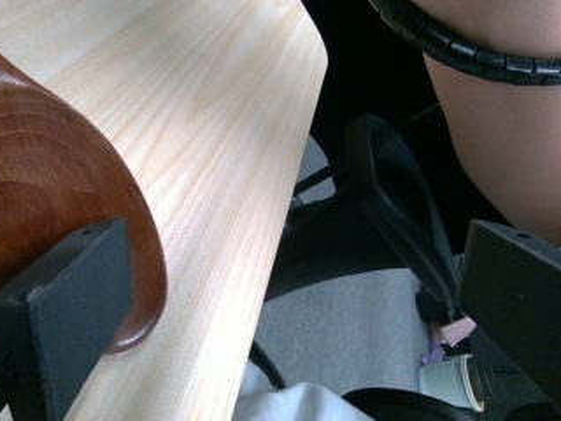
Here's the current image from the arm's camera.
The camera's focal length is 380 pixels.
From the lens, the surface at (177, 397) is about 10.9 cm away.
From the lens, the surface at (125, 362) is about 9.8 cm away.
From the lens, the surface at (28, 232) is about 6.9 cm away.
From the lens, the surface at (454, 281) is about 34.0 cm away.
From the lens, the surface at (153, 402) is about 10.2 cm away.
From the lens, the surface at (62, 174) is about 7.5 cm away.
